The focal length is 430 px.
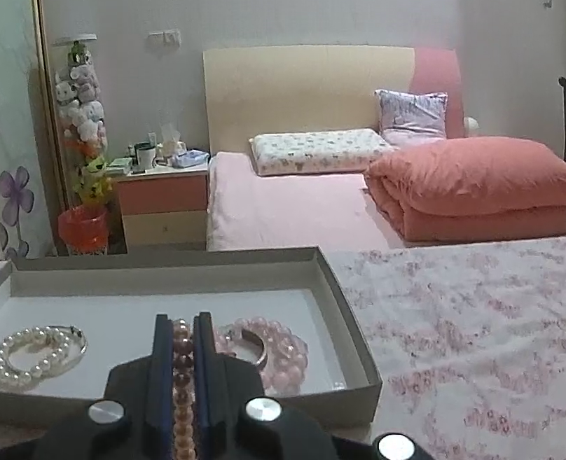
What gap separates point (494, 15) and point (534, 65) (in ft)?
1.482

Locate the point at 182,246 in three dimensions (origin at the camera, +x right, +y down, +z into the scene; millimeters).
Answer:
(-503, 85, 2122)

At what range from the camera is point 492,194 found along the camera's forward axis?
3.927ft

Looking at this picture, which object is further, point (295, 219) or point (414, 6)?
point (414, 6)

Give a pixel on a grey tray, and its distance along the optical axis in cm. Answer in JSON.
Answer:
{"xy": [352, 337], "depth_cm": 31.2}

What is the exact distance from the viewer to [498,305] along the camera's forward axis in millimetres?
383

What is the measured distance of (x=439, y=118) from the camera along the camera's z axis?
2247mm

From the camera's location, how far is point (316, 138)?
2.108 metres

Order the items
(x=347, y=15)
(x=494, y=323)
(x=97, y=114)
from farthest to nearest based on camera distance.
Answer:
(x=347, y=15) → (x=97, y=114) → (x=494, y=323)

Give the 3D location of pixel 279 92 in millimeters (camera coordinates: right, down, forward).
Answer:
(-2, -724, 2203)

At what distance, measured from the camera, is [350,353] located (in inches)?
12.09

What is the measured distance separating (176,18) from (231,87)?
0.484m

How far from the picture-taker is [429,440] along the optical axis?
240 mm

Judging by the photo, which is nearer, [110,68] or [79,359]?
[79,359]

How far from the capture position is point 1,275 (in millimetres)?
370

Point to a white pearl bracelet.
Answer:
(30,358)

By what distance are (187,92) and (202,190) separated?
59.1 centimetres

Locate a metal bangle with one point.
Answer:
(262, 346)

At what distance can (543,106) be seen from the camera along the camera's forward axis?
8.219 ft

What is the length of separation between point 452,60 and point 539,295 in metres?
2.274
